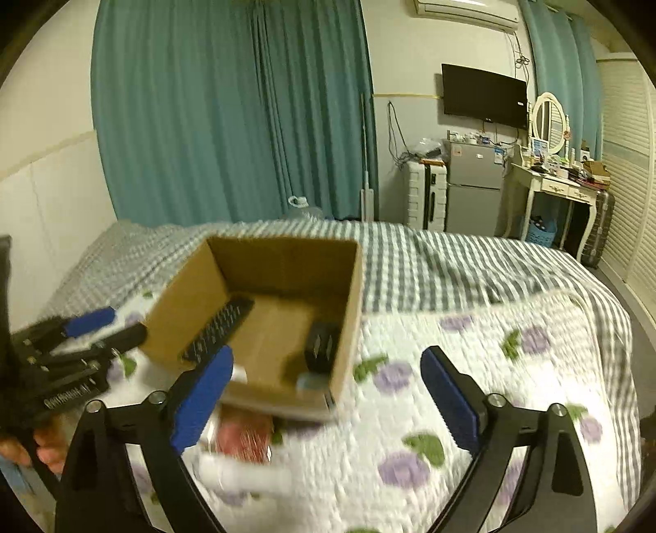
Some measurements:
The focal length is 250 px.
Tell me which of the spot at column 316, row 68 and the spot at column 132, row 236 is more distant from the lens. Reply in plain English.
The spot at column 316, row 68 is the farther one.
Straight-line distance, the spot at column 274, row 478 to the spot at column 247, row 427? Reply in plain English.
That's roughly 3.0 inches.
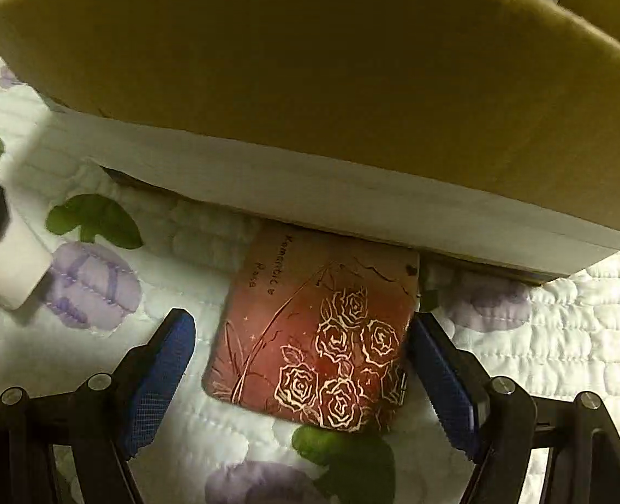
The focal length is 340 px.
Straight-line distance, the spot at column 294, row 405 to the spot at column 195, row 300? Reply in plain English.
That's roughly 2.0 inches.
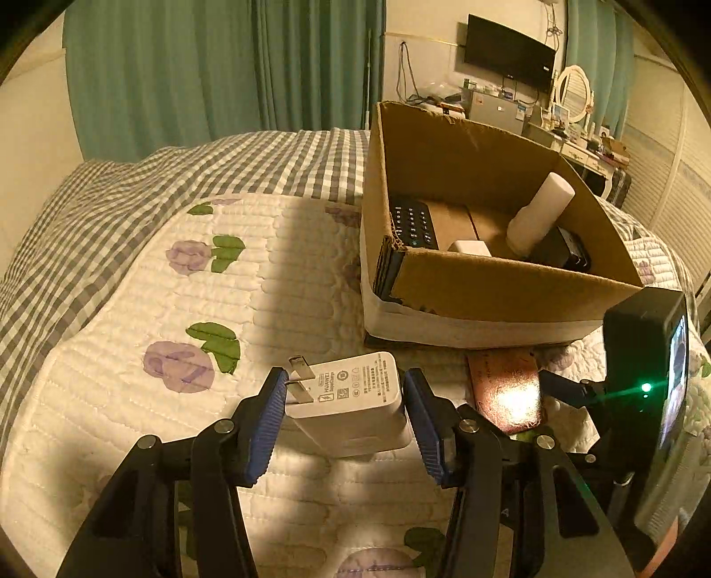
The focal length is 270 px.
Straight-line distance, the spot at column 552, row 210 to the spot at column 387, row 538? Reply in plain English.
That's roughly 11.6 inches.
